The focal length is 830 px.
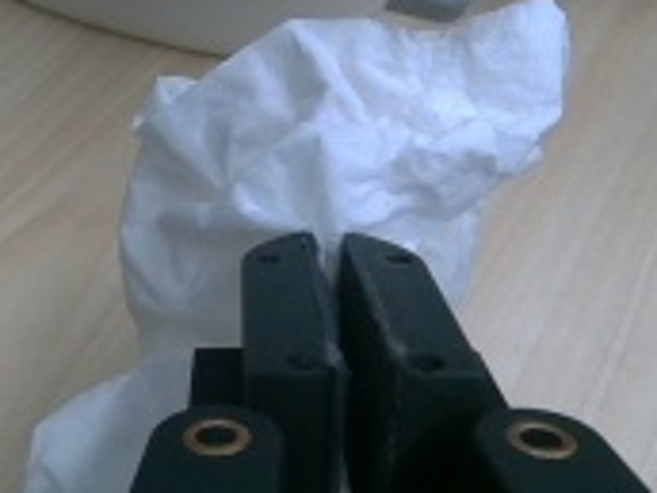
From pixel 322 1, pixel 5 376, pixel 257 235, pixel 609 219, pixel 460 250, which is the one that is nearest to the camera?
pixel 257 235

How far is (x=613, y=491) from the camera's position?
0.216 ft

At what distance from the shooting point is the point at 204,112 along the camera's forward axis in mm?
139

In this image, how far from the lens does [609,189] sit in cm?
31.2

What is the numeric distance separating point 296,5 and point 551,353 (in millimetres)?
140

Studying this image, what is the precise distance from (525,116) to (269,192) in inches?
1.92

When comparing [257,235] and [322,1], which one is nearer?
[257,235]

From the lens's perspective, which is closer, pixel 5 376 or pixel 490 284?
pixel 5 376

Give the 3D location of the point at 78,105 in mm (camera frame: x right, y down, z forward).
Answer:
(-85, -48, 274)

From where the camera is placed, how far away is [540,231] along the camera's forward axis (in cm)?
29.7

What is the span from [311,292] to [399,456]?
0.023 metres

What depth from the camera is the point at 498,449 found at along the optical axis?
0.071 metres

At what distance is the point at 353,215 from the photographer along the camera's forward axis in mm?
123

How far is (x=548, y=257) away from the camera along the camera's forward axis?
0.291 m

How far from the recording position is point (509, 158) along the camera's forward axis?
139 mm

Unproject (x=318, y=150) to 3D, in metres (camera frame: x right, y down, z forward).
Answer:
(-0.002, -0.014, 0.121)

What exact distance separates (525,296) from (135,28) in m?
0.161

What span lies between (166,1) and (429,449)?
22.2cm

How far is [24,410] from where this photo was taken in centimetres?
22.5

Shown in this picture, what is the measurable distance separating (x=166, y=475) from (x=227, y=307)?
0.069 m

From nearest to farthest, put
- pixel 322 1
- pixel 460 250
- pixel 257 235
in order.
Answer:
pixel 257 235 < pixel 460 250 < pixel 322 1

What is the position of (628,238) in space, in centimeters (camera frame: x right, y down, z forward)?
(10.5, -0.3, 30.4)

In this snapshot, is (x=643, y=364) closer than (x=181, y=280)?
No
